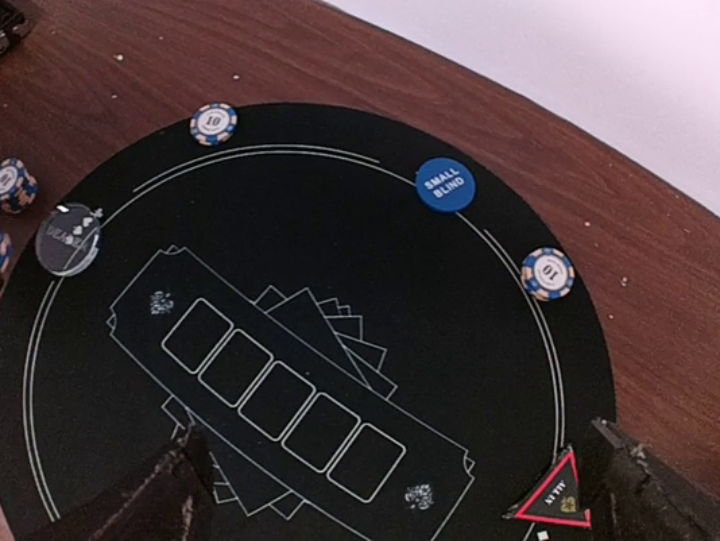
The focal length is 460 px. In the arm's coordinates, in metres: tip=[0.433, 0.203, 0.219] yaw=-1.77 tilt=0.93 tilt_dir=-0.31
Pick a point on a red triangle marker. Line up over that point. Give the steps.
Red triangle marker: pixel (553, 499)
Spot straight below the gripper: (359, 451)
Gap right in the picture ≈ 0.129 m
Gap up in the picture ≈ -0.042 m
Picture right, in the arm's axes = (cos(yaw), sin(yaw)) = (cos(-1.77), sin(-1.77)) = (-0.198, -0.980)
Picture up, in the arm's axes = (-sin(yaw), cos(yaw)) = (0.980, -0.198)
Move = gap right × picture right + gap up × picture up = 0.129 × (-0.198, -0.980) + (-0.042) × (0.980, -0.198) = (-0.067, -0.118) m
New position = tip + move = (0.433, 0.203) + (-0.067, -0.118) = (0.366, 0.085) m
Length of the move = √((-0.067)² + (-0.118)²) = 0.136 m
Lined up to begin with (within 0.02 m)? 0.136 ≥ 0.02, so no
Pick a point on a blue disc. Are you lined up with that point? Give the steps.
Blue disc: pixel (445, 182)
Spot straight below the gripper: (359, 451)
Gap right in the picture ≈ 0.066 m
Gap up in the picture ≈ 0.201 m
Picture right, in the arm's axes = (cos(yaw), sin(yaw)) = (cos(-1.77), sin(-1.77)) = (-0.198, -0.980)
Picture up, in the arm's axes = (-sin(yaw), cos(yaw)) = (0.980, -0.198)
Move = gap right × picture right + gap up × picture up = 0.066 × (-0.198, -0.980) + 0.201 × (0.980, -0.198) = (0.184, -0.104) m
New position = tip + move = (0.433, 0.203) + (0.184, -0.104) = (0.617, 0.099) m
Length of the move = √(0.184² + (-0.104)²) = 0.211 m
Lined up (within 0.02 m)? 0.211 ≥ 0.02, so no
